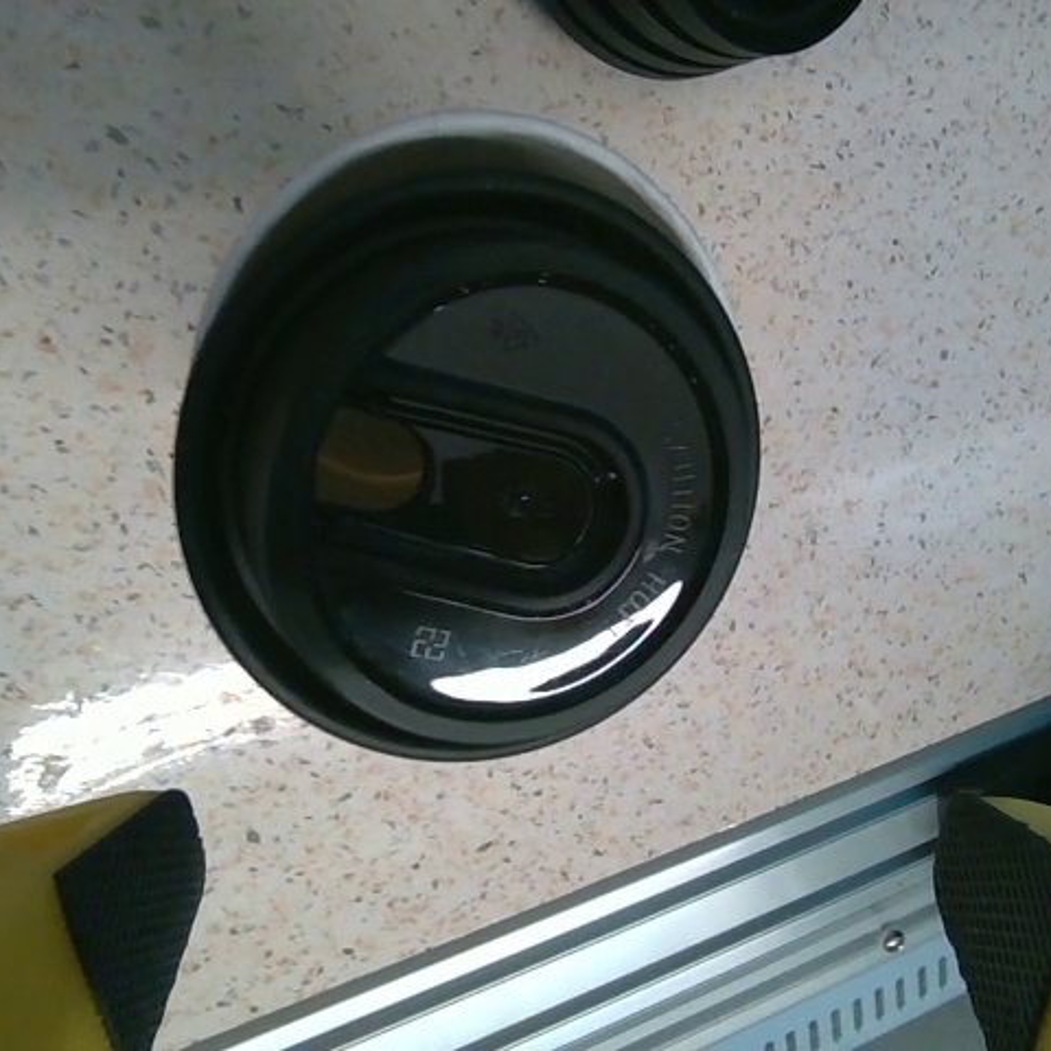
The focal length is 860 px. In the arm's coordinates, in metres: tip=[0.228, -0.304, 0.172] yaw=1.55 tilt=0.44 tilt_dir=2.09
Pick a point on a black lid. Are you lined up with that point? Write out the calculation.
Black lid: at (471, 460)
Where the gripper would land: (480, 703)
Offset right in the image ≈ 0.000 m
Offset up in the image ≈ 0.036 m
Image right, in the arm's axes = (cos(yaw), sin(yaw)) = (cos(1.55), sin(1.55)) = (0.021, 1.000)
Image up, in the arm's axes = (-sin(yaw), cos(yaw)) = (-1.000, 0.021)
Move = offset right × image right + offset up × image up = 0.000 × (0.021, 1.000) + 0.036 × (-1.000, 0.021) = (-0.036, 0.001) m
New position = tip + move = (0.228, -0.304) + (-0.036, 0.001) = (0.192, -0.303) m
Distance to move = √((-0.036)² + 0.001²) = 0.036 m
Lined up (within 0.02 m)? 0.036 ≥ 0.02, so no
